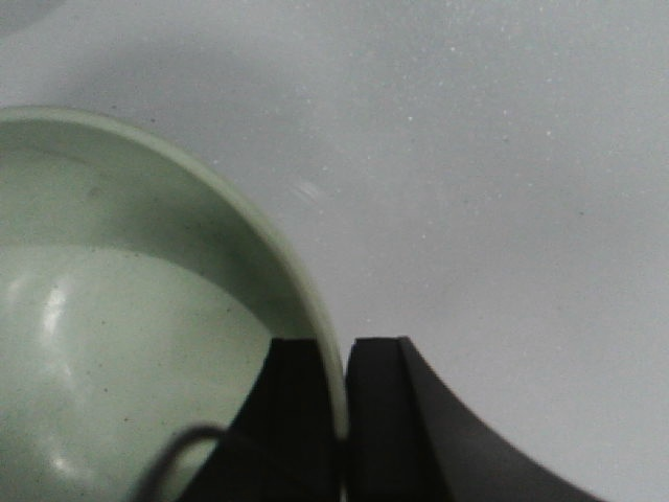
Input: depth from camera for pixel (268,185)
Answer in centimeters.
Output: ~16.9 centimeters.
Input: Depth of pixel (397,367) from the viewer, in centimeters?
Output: ~10.0 centimeters.
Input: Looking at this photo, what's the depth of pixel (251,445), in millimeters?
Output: ~78 millimeters.
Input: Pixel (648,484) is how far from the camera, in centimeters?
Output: ~16.4 centimeters.
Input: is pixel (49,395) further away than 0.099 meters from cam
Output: Yes.
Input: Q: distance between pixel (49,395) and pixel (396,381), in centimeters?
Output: ~11.0 centimeters.
